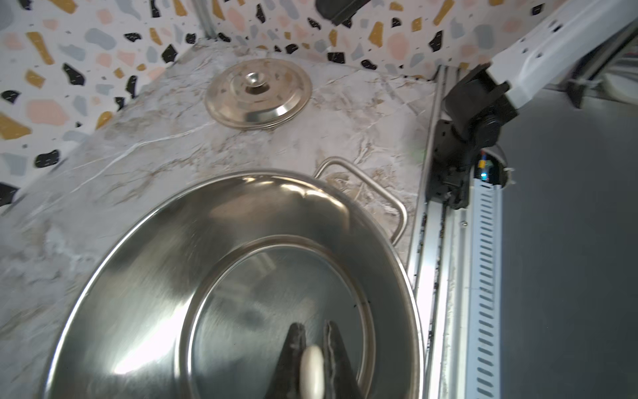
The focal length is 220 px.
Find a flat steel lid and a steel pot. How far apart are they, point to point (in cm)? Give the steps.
Flat steel lid: at (258, 92), depth: about 53.0 cm
Steel pot: at (145, 298), depth: about 22.6 cm
Difference in the image plane: about 34.1 cm
Depth difference = 53.0 - 22.6 = 30.4 cm
Straight-line distance = sqrt(difference in the image plane^2 + depth difference^2) = sqrt(34.1^2 + 30.4^2) = 45.7 cm
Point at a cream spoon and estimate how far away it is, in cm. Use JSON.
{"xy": [312, 370], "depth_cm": 7.4}
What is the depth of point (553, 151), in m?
0.461
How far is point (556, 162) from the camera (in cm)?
44.9
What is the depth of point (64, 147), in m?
0.478
